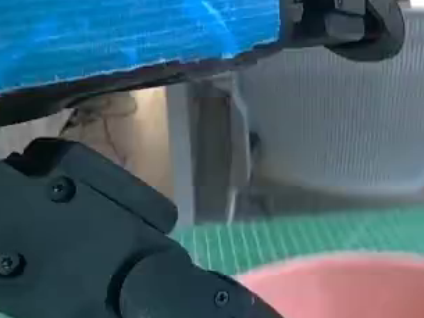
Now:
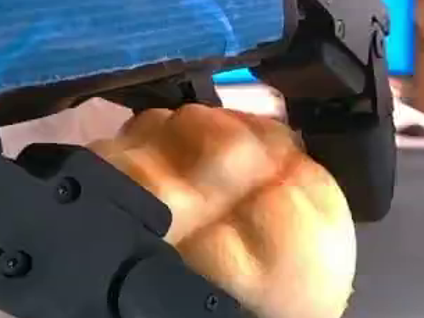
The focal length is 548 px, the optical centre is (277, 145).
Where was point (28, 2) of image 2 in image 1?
on the gripper
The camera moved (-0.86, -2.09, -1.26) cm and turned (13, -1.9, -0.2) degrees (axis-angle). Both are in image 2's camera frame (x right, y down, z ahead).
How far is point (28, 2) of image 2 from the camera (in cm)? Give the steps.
Match in image 1: it moves with the camera, so can't triangulate
Depth: about 6.0 cm
